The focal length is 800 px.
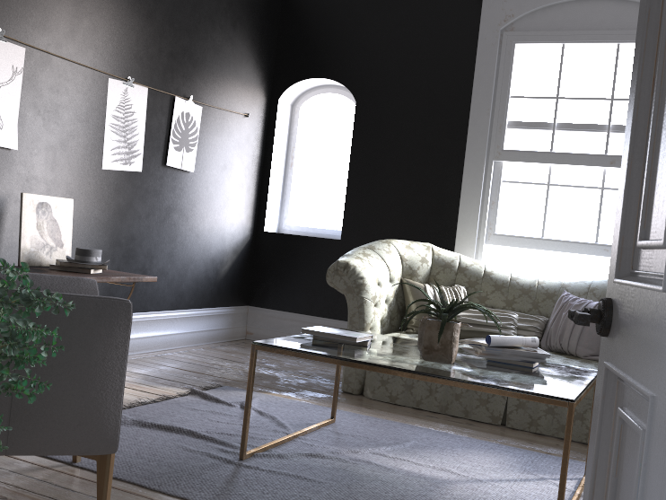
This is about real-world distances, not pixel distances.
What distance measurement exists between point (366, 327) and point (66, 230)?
2.15m

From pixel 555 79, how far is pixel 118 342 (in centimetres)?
508

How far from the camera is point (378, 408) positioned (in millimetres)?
5287

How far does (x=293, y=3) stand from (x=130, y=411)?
15.9ft

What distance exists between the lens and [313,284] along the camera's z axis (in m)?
7.63

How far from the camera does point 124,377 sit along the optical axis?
8.94ft

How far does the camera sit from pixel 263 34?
7617 mm

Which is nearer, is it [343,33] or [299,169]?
[343,33]

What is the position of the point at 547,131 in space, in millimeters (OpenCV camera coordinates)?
(1791, -990, 6727)

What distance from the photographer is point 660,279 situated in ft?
4.35

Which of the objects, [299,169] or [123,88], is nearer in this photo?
[123,88]

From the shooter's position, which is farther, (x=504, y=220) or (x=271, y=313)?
(x=271, y=313)

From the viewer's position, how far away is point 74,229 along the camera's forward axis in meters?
5.52

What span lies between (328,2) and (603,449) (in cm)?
671

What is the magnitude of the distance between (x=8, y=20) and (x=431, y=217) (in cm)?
391

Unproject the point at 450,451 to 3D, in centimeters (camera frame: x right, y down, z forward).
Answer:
(63, 109, 435)

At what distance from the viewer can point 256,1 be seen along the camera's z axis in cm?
743

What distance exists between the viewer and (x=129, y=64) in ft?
19.2

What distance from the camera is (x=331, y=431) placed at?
14.7 feet

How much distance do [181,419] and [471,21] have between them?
4.53m

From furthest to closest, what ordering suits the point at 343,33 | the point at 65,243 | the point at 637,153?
1. the point at 343,33
2. the point at 65,243
3. the point at 637,153

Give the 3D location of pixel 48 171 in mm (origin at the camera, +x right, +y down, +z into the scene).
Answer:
(-1895, -527, 5224)

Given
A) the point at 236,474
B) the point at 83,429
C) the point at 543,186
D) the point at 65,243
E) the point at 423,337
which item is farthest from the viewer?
the point at 543,186
